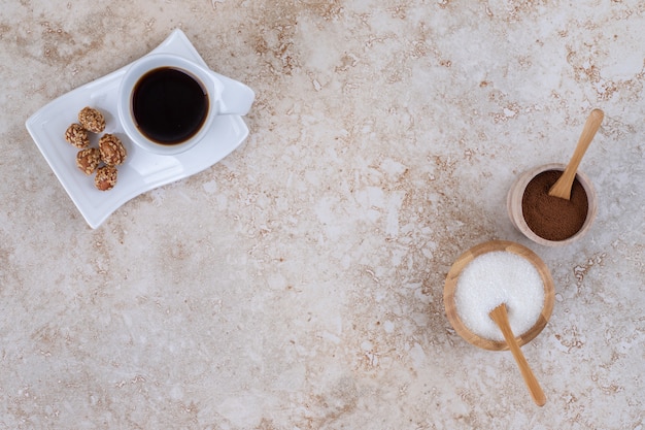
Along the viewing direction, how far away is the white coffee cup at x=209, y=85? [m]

Maybe 0.643 m.

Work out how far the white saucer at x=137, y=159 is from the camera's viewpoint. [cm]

Around 67.1 cm.

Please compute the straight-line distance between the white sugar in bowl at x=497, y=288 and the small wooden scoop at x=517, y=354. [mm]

Roughly 55 mm in a straight line.

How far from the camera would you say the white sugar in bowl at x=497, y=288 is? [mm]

It's 664 mm away.

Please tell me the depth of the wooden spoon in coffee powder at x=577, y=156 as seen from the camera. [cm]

Roughly 62.7 cm.

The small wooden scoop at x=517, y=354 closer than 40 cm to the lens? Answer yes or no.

No.

